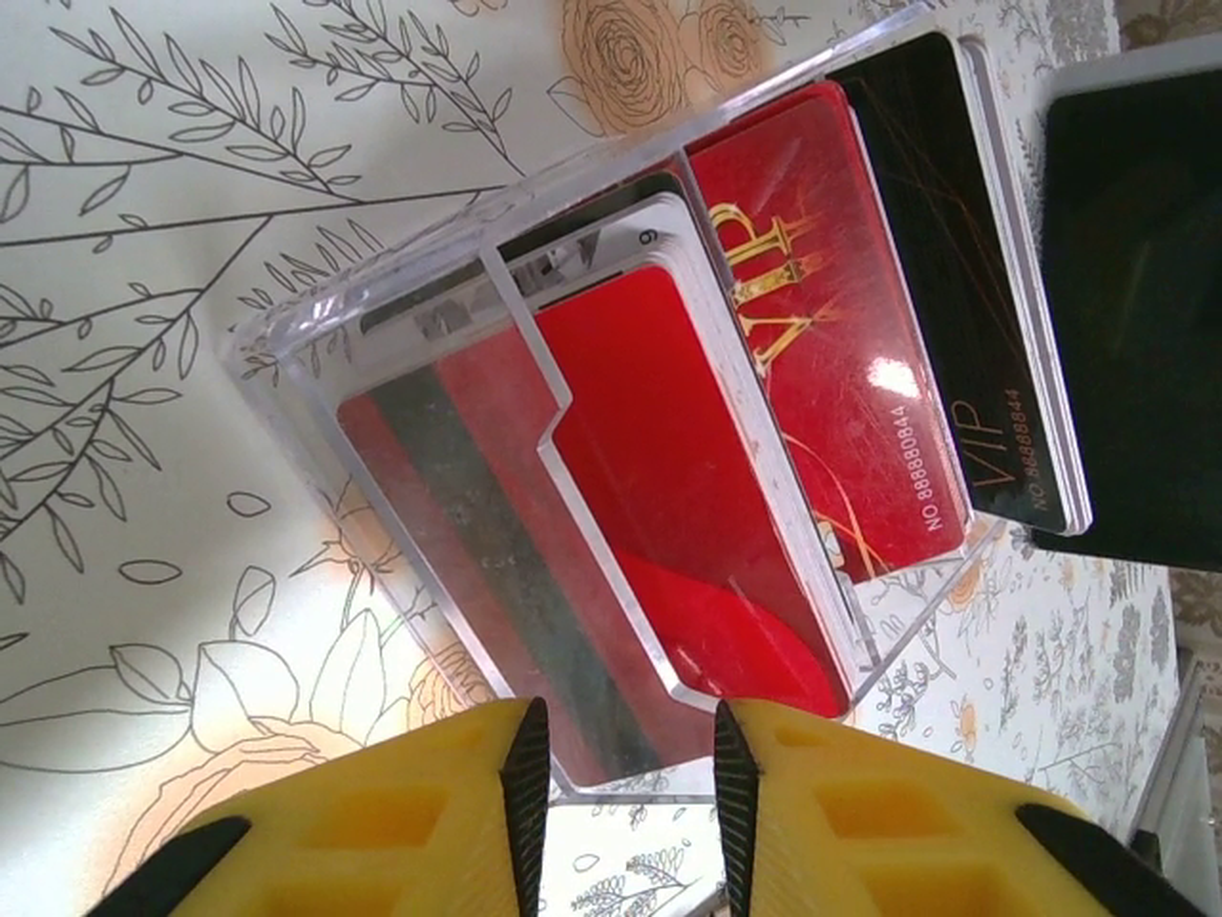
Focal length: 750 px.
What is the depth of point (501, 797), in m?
0.07
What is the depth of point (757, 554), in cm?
11.6
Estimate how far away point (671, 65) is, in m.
0.18
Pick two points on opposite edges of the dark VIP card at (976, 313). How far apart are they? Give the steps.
Actual size ≈ 8.5 cm
Endpoints: (890, 51), (1048, 530)
Apparent size = sqrt((1048 - 890)^2 + (530 - 51)^2) = 504 px
